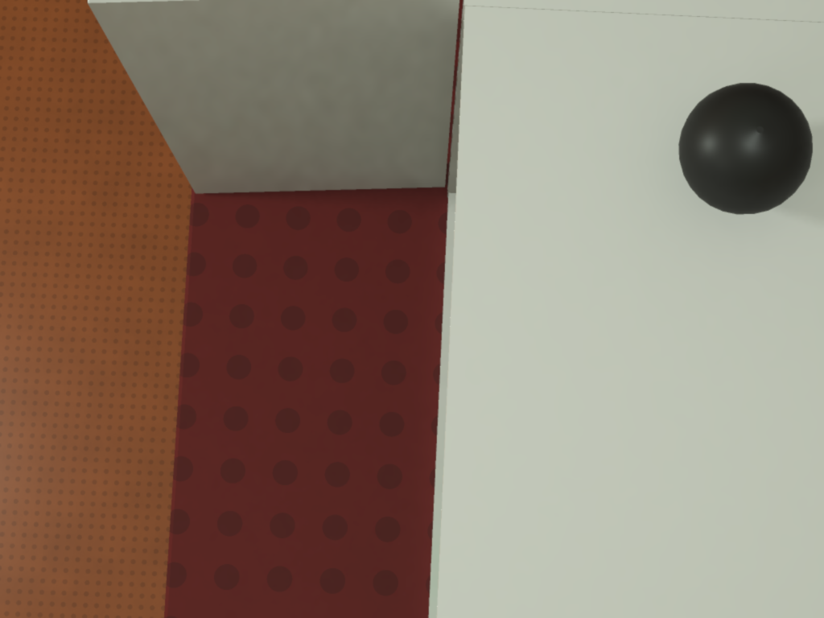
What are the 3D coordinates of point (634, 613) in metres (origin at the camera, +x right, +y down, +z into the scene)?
(0.072, 0.098, 0.485)

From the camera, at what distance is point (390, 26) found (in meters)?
0.55

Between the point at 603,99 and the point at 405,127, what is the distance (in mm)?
175

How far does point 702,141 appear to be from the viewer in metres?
0.48

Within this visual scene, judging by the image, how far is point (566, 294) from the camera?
1.651 ft

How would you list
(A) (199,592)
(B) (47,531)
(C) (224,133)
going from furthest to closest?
(B) (47,531) → (A) (199,592) → (C) (224,133)

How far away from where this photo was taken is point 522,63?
0.52 meters

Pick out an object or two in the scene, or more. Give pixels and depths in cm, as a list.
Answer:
- ball [745,148]: 46.9 cm

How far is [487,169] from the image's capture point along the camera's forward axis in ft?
1.68

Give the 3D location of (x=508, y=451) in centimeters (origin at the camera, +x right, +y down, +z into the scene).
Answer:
(3.2, 4.7, 49.4)

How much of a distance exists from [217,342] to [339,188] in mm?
101

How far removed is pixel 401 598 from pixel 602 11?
0.34m

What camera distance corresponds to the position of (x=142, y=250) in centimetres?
156.5

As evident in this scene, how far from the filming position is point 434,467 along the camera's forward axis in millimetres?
758

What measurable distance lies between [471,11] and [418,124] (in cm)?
15.4

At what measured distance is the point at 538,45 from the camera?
1.702ft

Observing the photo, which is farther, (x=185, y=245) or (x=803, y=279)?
(x=185, y=245)
